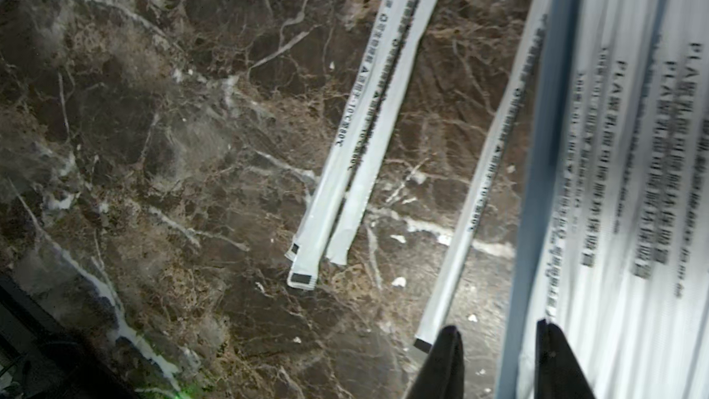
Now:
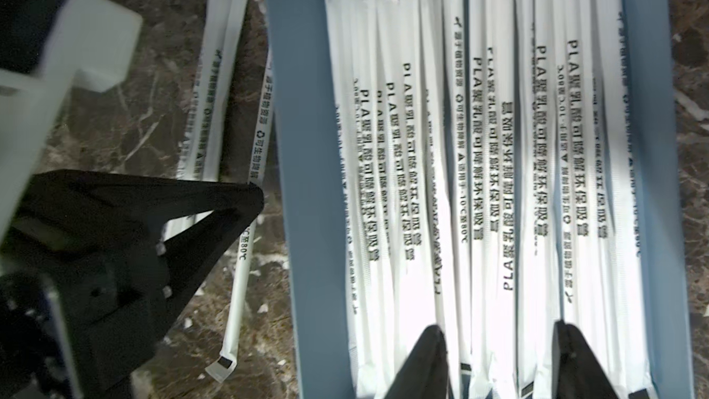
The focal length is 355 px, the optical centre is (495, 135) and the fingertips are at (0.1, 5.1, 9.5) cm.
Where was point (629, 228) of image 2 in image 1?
out of view
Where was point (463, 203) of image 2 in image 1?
out of view
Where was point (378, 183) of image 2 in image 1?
[616, 177]
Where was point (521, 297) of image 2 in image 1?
out of view
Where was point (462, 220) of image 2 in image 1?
out of view
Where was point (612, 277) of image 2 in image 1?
out of view
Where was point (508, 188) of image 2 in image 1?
out of view
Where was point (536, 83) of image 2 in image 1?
out of view
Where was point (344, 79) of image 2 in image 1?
[596, 43]
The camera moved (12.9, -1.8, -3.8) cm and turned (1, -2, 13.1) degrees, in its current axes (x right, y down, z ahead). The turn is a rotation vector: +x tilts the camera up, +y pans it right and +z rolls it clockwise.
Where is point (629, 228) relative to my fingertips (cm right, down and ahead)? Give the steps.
In image 1: out of view, so can't triangulate
Depth ≈ 17.3 cm
Right of the camera ≈ 6.6 cm
Down from the camera ≈ 4.2 cm
Offset = (right, down, depth) - fingertips = (6.6, 4.2, 17.3) - (0.1, 5.1, 9.5) = (6.5, -0.9, 7.8) cm
Between the fingers? no
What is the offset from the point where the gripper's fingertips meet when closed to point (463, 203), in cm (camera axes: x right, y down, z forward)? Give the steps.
In image 1: out of view, so can't triangulate
Depth ≈ 19.1 cm
Right of the camera ≈ -1.7 cm
Down from the camera ≈ 3.4 cm
Offset = (right, down, depth) - fingertips = (-1.7, 3.4, 19.1) - (0.1, 5.1, 9.5) = (-1.8, -1.7, 9.6) cm
Between the fingers? no
